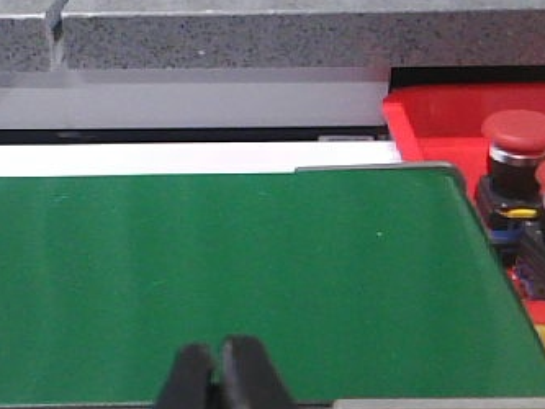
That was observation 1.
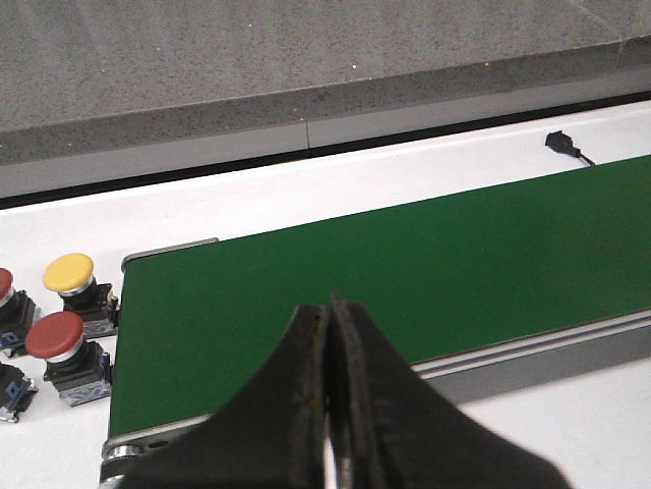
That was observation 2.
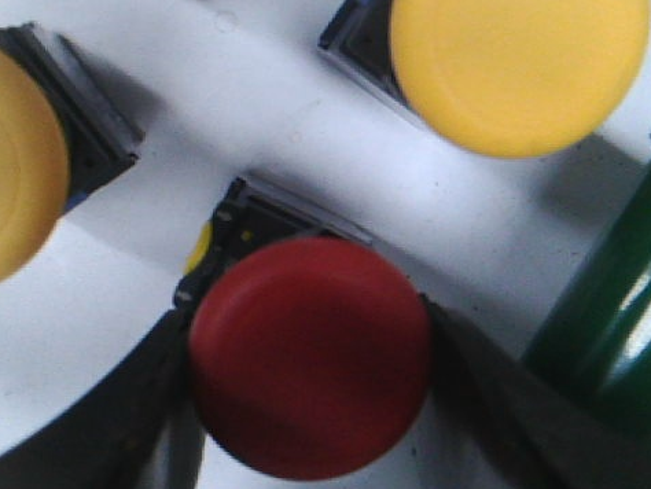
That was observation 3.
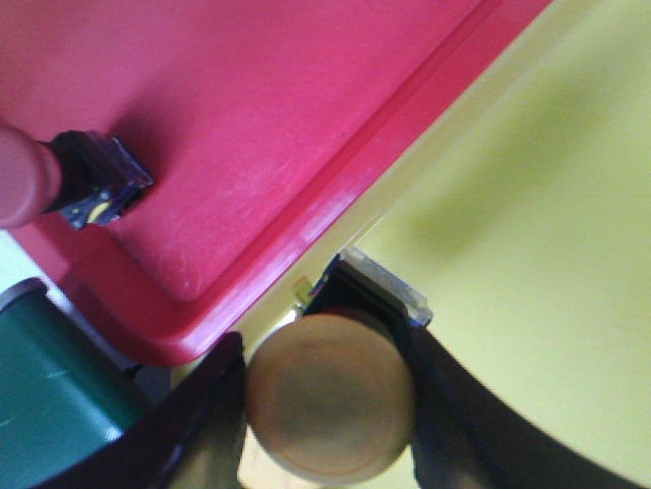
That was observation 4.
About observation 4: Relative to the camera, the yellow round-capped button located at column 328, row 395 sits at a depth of 9 cm.
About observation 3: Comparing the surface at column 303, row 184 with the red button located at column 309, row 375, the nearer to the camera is the red button located at column 309, row 375.
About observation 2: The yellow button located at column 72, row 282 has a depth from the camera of 39 cm.
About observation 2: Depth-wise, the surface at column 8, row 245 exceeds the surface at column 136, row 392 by 21 cm.
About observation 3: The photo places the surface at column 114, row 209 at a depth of 17 cm.
